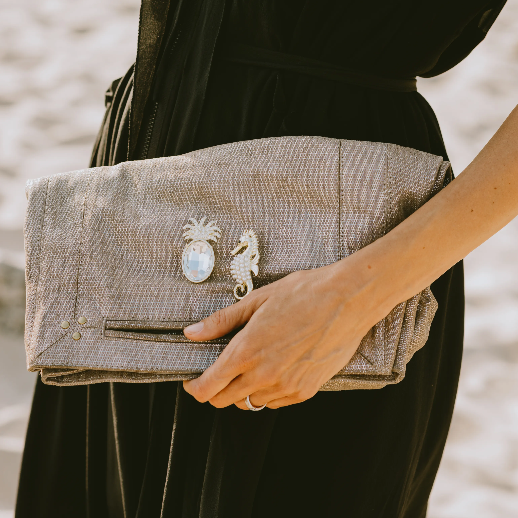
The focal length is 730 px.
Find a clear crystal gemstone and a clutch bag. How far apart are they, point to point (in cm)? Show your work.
Clear crystal gemstone: pixel (198, 261), depth ≈ 49.6 cm
Clutch bag: pixel (211, 251), depth ≈ 49.5 cm
Gap in the image plane ≈ 1.1 cm
Depth gap = 49.6 - 49.5 = 0.1 cm
Distance = √(gap in the image plane² + depth gap²) = √(1.1² + 0.1²) = 1.1 cm
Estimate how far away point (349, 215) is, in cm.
48.4
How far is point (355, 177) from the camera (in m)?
0.483
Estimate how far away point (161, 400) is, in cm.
55.4
